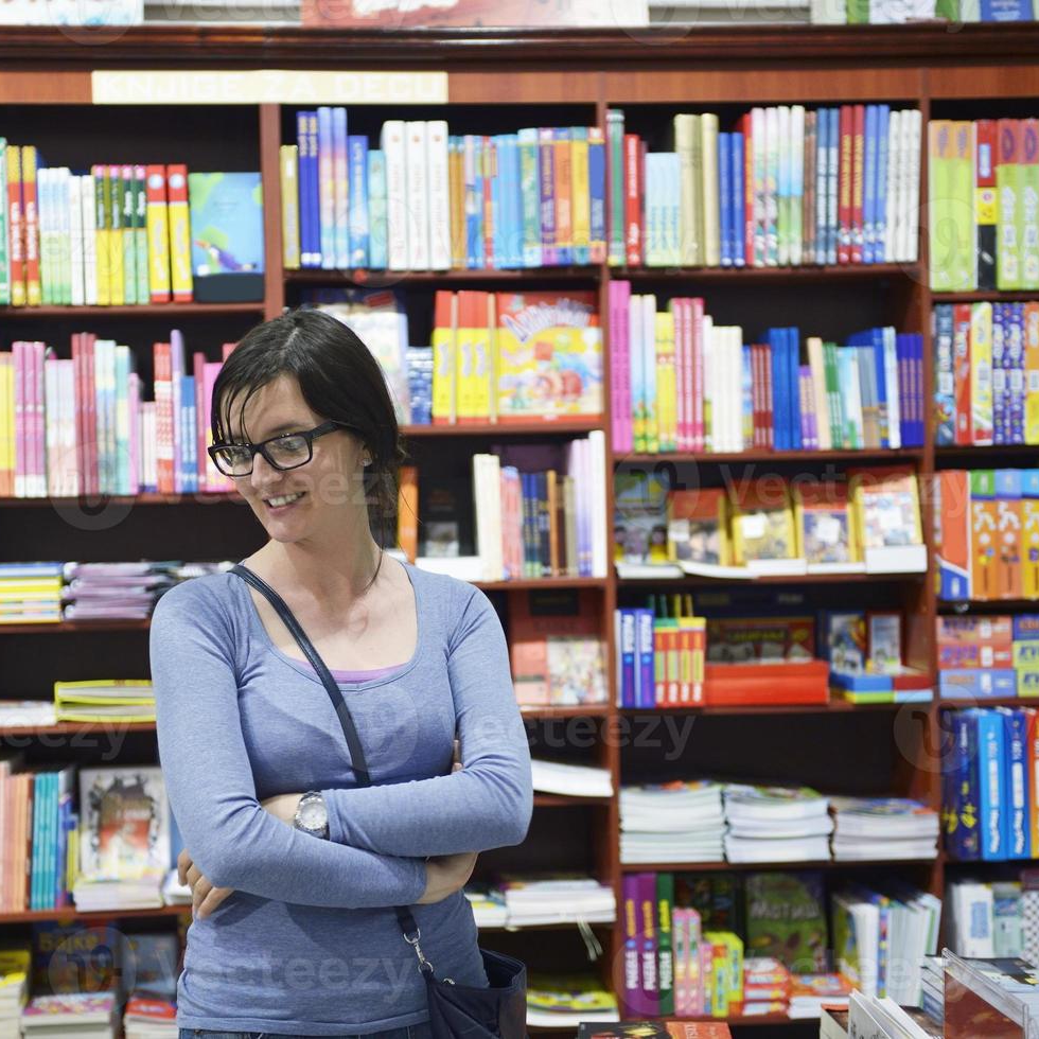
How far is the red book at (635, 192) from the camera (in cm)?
270.7
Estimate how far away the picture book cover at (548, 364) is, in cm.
273.6
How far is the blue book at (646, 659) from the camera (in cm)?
270.5
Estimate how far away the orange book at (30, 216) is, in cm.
262.5
